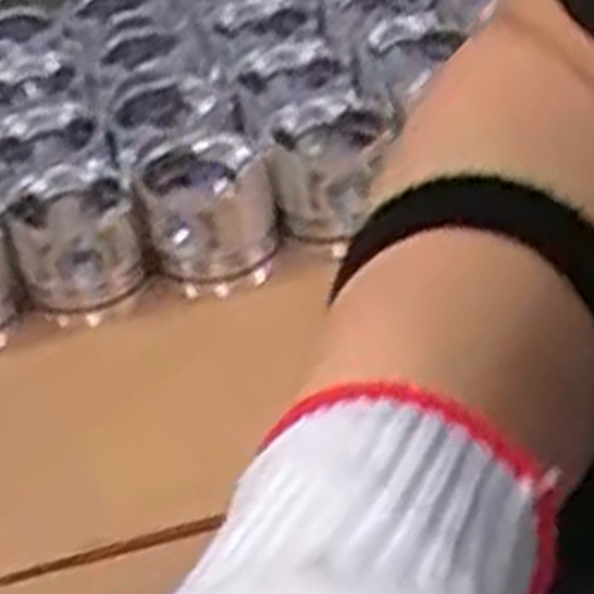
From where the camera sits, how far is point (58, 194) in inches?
39.62

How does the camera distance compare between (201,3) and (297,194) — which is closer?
(297,194)

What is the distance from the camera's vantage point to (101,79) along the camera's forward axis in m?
1.12

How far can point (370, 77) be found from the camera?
1055 millimetres

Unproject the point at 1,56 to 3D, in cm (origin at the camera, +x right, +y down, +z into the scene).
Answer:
(-24.8, -20.1, 117.9)

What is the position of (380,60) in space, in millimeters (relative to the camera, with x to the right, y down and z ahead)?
(64, -180, 1089)

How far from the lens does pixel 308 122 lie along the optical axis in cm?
101.3

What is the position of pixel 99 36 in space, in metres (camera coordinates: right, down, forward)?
(-0.164, -0.214, 1.168)

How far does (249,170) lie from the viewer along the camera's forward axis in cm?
98.4

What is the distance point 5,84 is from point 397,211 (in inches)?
35.09

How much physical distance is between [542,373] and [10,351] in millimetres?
723

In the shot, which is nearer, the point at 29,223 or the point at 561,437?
the point at 561,437

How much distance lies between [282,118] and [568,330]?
0.76 meters

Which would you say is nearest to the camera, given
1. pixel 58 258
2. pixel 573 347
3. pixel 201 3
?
pixel 573 347

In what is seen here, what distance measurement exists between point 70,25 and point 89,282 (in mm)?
333

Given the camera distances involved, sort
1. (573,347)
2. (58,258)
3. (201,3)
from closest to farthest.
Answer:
(573,347)
(58,258)
(201,3)

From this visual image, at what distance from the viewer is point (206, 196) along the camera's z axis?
973 millimetres

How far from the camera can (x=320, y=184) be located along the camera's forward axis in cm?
98.5

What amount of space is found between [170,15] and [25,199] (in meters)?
0.25

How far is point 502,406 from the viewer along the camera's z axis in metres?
0.28

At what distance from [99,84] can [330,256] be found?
257 mm

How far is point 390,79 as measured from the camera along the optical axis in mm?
1049

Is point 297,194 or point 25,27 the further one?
point 25,27
